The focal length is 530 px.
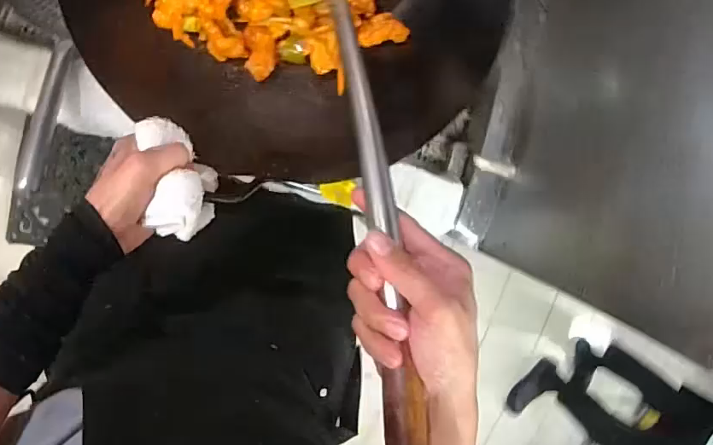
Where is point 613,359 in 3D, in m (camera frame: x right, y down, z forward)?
(1.190, 0.585, 2.102)

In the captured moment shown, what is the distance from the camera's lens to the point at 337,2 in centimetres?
44.3

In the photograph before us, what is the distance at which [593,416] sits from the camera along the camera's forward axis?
2347mm

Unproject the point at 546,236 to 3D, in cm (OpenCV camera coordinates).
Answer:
(33.9, 2.3, 88.6)

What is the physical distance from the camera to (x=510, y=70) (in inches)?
31.30

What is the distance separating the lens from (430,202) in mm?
795

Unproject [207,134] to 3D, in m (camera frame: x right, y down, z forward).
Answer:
(-0.137, -0.083, 0.470)

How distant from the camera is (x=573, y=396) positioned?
2.165 meters

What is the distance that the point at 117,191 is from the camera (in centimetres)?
37.1

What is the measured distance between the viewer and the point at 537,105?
0.822 metres

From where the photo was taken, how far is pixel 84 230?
0.373 metres

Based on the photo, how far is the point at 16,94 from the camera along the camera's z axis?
54.0cm
